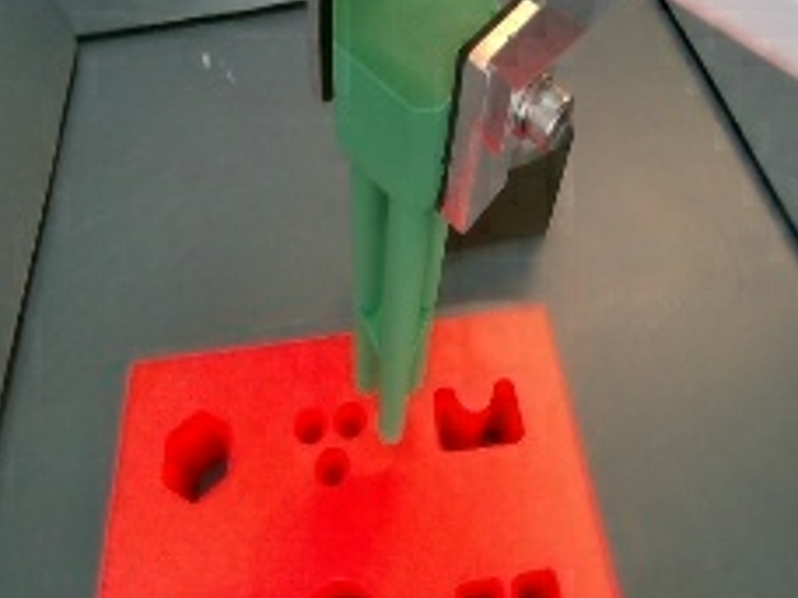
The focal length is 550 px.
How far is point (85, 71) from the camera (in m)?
0.490
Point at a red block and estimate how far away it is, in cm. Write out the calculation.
Location: (257, 501)
Opposite edges: (113, 494), (589, 494)
Apparent size = 589 - 113 = 476 px
Physical size: about 22.9 cm
Depth = focal length * physical size / apparent size = 550 * 22.9 / 476 = 26.5 cm
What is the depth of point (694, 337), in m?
0.349
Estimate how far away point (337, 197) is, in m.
0.412
